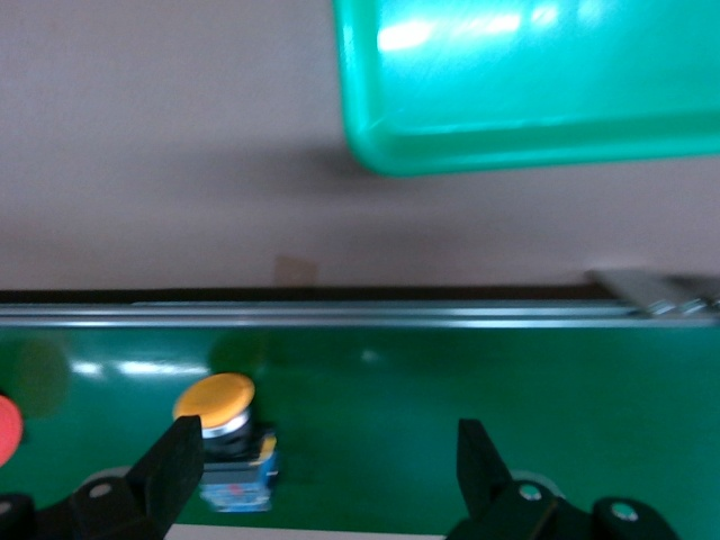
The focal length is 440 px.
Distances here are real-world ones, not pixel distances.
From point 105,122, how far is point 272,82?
0.110 metres

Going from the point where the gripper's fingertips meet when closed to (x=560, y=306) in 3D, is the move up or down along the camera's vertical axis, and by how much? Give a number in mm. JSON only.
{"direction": "up", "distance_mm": 41}

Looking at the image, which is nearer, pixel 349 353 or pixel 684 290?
pixel 349 353

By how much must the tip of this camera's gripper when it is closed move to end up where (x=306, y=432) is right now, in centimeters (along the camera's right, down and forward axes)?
(-2.2, 3.4, 8.9)

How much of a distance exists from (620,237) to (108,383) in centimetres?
31.9

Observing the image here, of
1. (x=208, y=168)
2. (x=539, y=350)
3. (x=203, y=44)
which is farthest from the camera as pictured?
(x=208, y=168)

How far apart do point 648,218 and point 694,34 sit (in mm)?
98

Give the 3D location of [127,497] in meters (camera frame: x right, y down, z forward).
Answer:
(-0.056, 0.054, 0.103)

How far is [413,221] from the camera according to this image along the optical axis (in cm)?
27.3

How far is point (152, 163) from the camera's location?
27.4cm

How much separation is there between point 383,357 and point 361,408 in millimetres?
36

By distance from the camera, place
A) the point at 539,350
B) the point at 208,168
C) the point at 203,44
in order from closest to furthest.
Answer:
the point at 539,350 → the point at 203,44 → the point at 208,168

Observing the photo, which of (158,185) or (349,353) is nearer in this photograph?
(349,353)

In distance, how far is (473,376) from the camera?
22.9 centimetres

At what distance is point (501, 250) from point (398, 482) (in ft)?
0.507

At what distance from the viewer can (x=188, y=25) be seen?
244mm

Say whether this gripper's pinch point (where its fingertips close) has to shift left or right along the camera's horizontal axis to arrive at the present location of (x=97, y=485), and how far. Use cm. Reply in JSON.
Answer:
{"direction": "left", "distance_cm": 5.5}

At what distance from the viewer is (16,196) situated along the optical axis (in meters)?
0.290

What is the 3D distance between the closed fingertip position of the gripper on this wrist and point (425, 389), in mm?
84

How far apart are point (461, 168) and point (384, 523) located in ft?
0.722

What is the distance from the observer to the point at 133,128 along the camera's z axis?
26.8 centimetres

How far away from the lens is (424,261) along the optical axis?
0.922 ft

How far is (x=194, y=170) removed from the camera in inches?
10.77

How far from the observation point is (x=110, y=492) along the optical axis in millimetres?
104

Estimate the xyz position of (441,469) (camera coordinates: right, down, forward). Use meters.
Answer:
(0.046, 0.115, 0.252)

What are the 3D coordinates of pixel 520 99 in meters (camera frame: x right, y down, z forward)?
(0.088, -0.097, 0.243)
